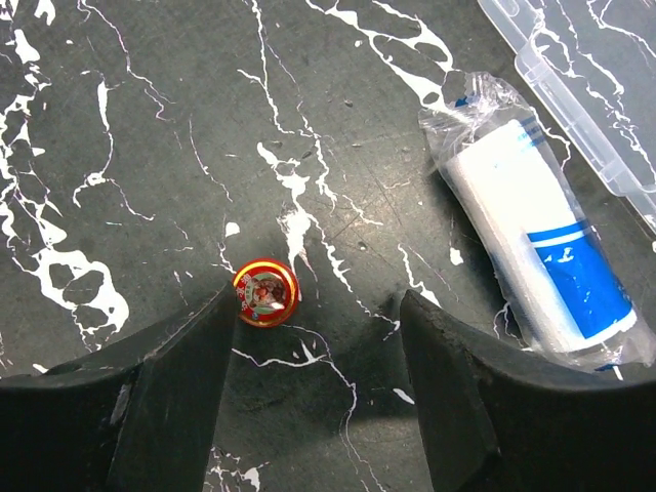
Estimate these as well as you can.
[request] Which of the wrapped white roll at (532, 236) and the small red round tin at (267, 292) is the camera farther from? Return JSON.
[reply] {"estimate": "small red round tin"}
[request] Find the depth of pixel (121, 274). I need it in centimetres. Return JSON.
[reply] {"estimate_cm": 16}
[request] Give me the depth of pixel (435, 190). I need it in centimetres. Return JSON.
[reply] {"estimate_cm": 16}
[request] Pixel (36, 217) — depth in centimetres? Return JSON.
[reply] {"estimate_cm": 16}
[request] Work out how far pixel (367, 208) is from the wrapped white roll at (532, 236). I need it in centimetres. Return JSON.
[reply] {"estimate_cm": 6}
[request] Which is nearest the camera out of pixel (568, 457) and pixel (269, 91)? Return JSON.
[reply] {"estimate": "pixel (568, 457)"}
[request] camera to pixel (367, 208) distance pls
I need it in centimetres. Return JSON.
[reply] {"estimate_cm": 16}
